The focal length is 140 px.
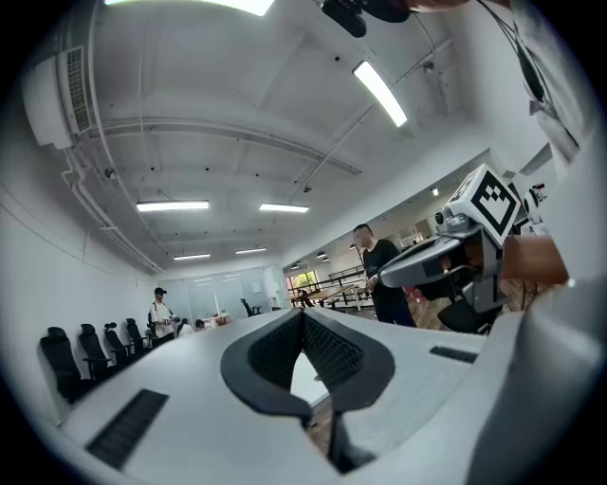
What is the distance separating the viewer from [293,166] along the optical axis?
9.426 ft

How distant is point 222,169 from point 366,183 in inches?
129.04

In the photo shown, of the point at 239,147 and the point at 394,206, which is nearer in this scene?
the point at 239,147

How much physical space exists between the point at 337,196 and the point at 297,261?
3024 millimetres

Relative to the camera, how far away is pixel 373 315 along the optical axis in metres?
2.717

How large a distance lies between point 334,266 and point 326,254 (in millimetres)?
619

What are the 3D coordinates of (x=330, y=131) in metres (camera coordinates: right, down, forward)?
(0.466, -1.865, 2.066)

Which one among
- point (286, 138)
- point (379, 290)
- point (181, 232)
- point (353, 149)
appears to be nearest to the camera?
point (379, 290)

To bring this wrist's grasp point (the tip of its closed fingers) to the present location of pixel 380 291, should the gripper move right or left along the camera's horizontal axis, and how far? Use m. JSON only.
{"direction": "right", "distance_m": 0.781}

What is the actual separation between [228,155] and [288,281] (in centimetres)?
478.7

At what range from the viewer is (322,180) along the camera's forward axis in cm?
353.5

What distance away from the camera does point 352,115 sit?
5.993ft

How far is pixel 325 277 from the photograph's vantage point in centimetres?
584.8

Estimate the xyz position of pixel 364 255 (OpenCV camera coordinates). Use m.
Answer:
(0.692, 0.166, 1.532)

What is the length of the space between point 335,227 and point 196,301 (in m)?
5.504

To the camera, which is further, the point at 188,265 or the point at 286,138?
the point at 188,265

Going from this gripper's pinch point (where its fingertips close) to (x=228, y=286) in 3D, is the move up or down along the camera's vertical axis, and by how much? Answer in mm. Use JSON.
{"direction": "down", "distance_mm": 1749}

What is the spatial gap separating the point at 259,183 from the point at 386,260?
117.99 inches

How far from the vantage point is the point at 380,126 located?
2.140 meters

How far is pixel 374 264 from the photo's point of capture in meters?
1.354

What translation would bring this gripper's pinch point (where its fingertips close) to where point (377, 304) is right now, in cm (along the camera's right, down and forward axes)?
(78.9, 63.0, 124.2)

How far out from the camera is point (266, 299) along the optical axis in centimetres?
563.0

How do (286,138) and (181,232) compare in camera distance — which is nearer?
(286,138)

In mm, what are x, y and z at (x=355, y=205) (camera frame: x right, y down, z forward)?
(1393, -953, 3647)

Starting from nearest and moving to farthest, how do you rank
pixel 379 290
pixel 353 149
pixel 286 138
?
pixel 379 290 → pixel 286 138 → pixel 353 149

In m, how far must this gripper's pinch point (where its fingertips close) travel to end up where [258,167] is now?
3.093

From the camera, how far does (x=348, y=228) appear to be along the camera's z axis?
390.8cm
